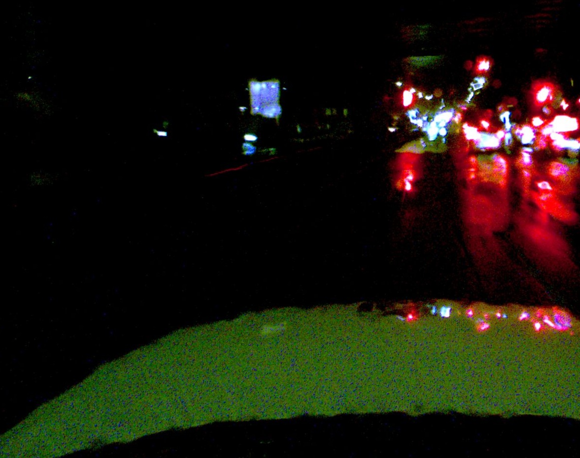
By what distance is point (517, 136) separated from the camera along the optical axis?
81.7 feet

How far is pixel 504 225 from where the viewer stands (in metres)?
6.79

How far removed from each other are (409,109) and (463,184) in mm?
30433

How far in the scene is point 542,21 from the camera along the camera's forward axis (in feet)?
48.5

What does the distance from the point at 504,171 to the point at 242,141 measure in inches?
497

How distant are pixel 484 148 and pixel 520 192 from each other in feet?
41.6

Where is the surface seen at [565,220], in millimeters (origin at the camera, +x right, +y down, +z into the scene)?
(4227, -24, 6757)

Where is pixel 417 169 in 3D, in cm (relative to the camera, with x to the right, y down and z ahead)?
(431, -180, 1529)

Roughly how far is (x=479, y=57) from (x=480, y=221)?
21496 millimetres

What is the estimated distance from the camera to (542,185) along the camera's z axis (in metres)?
10.5

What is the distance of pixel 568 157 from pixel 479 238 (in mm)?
15144

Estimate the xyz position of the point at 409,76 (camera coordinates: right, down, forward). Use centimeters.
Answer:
(1056, -1264, 3898)

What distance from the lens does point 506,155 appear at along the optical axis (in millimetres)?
21089

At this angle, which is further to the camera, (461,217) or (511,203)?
(511,203)

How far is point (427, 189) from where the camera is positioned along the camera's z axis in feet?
35.2

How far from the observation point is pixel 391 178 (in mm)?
13337

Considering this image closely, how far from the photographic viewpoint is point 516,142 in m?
24.9

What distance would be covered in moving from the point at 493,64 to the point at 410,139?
9502 mm

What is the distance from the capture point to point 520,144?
24.9 m
